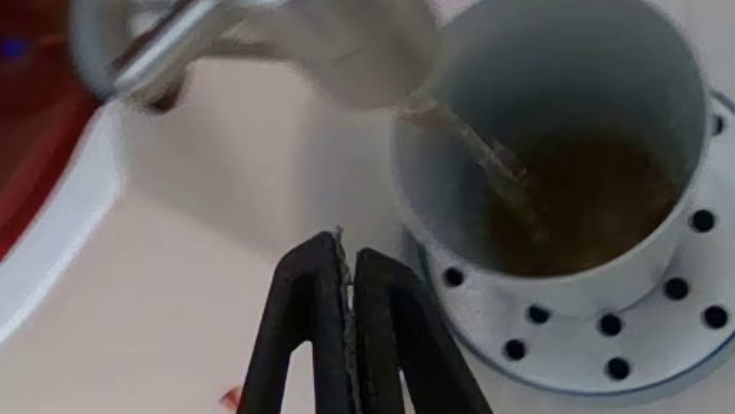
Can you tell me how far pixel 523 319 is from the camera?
0.335 metres

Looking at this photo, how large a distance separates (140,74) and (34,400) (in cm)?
8.1

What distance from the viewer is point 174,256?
201mm

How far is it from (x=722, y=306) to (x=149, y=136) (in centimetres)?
21.3

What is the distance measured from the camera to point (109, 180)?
0.171 m

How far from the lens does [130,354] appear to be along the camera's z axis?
214 millimetres

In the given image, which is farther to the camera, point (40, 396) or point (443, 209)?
point (443, 209)

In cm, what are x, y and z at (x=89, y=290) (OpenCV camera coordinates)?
(-5.6, 1.7, 18.2)

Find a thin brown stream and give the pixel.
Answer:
[480,159]

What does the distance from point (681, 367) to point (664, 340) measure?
10 mm

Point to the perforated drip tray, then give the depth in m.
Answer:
(622, 330), 0.325 m

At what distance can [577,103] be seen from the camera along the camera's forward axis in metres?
0.291

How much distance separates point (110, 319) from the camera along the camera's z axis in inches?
7.71

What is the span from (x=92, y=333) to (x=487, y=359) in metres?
0.177

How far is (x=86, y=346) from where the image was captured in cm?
19.5

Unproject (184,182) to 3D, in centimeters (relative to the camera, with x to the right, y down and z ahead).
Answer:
(-3.9, -0.5, 19.5)

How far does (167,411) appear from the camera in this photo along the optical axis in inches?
10.12

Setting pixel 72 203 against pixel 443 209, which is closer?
pixel 72 203

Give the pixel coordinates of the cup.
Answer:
(554, 139)

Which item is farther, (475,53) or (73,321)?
(475,53)
